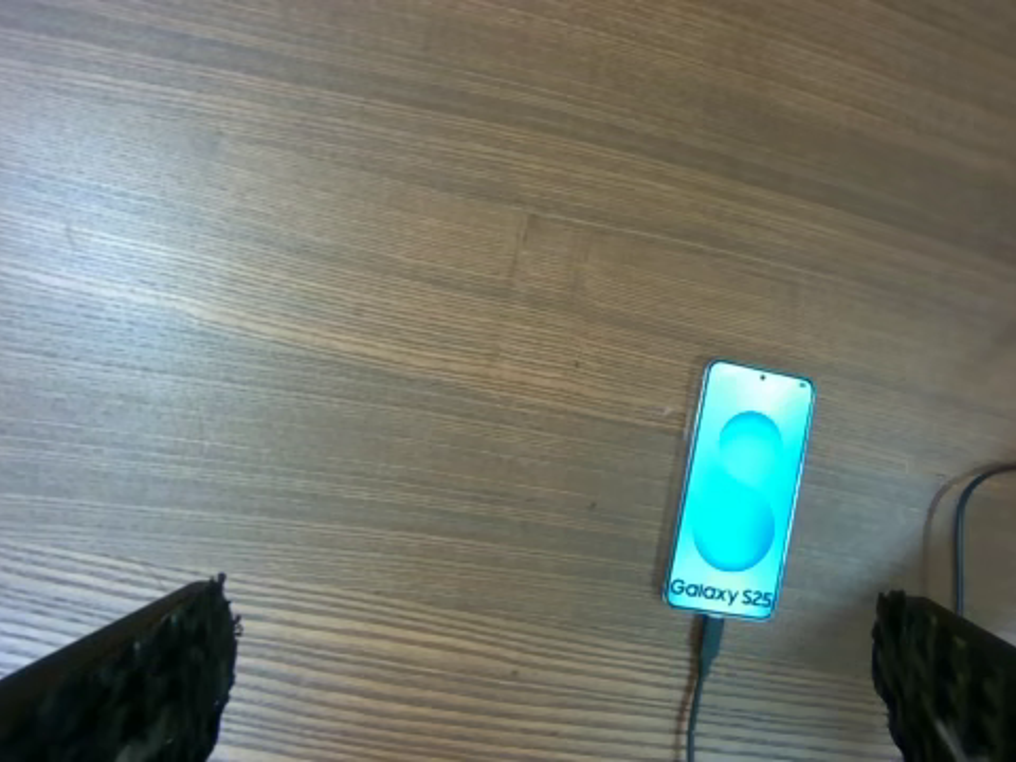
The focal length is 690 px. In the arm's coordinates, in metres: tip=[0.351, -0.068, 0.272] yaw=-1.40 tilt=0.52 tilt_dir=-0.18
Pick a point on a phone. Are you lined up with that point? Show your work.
Phone: at (752, 415)
Where the gripper would land: (464, 461)
Gap right in the picture: about 0.166 m
Gap up in the picture: about 0.026 m
Picture right, in the arm's axes = (cos(yaw), sin(yaw)) = (cos(-1.40), sin(-1.40)) = (0.170, -0.985)
Picture up, in the arm's axes = (-sin(yaw), cos(yaw)) = (0.985, 0.170)
Move = gap right * picture right + gap up * picture up = 0.166 * (0.170, -0.985) + 0.026 * (0.985, 0.170) = (0.054, -0.159) m
Goal = tip + move = (0.351, -0.068) + (0.054, -0.159) = (0.405, -0.227) m
Length of the move = sqrt(0.054^2 + (-0.159)^2) = 0.168 m
Lined up (within 0.02 m)? 0.168 >= 0.02, so no
